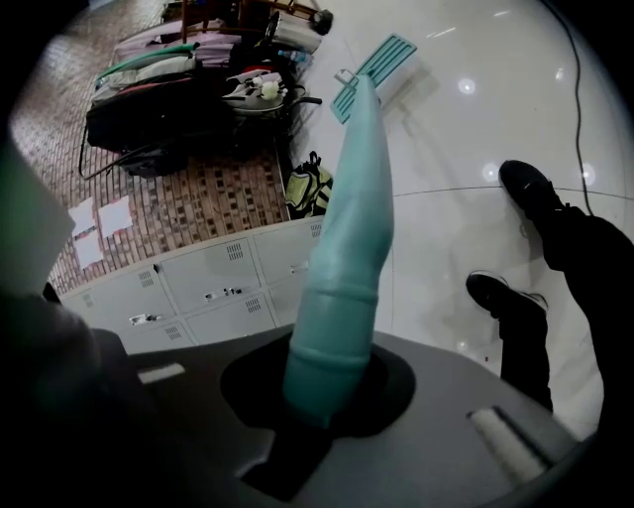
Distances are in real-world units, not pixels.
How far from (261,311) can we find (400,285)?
665 mm

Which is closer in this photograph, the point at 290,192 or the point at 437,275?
the point at 437,275

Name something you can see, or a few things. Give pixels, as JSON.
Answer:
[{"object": "teal sleeve", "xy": [341, 259]}]

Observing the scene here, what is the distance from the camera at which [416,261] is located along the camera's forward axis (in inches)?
19.21

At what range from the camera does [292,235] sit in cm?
74.7

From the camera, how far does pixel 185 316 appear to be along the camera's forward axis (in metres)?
0.52

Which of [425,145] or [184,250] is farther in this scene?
[184,250]

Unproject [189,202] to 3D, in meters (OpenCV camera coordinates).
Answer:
(-0.837, -0.317, 0.770)

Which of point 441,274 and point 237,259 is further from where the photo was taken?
point 237,259

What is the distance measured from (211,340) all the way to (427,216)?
1064 mm

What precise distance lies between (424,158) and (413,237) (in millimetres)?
270

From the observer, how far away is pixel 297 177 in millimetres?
869

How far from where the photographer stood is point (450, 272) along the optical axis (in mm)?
392

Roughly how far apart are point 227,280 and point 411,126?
938 mm

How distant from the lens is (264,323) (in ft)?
2.35

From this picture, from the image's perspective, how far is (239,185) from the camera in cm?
92.1

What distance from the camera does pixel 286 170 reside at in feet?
3.46

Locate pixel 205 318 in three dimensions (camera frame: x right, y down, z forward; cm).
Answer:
(-53.1, 31.6, 57.0)
